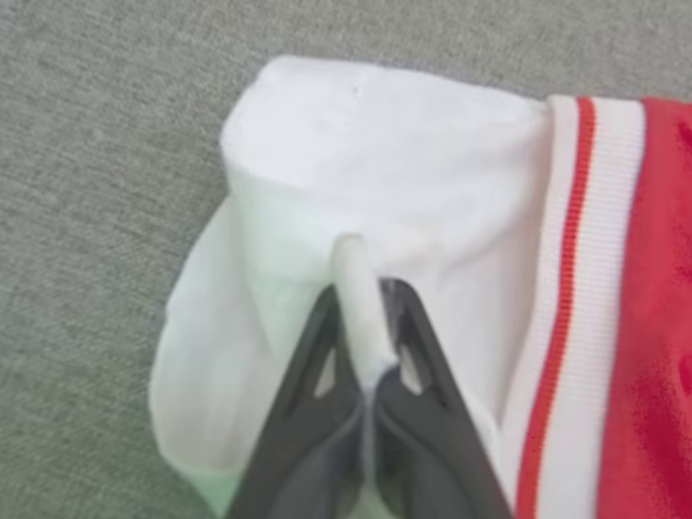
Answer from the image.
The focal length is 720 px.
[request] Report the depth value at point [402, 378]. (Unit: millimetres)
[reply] 81 millimeters
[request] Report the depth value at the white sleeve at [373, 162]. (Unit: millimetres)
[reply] 132 millimeters
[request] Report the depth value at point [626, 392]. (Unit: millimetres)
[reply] 127 millimeters
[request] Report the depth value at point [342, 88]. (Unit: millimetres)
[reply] 138 millimeters
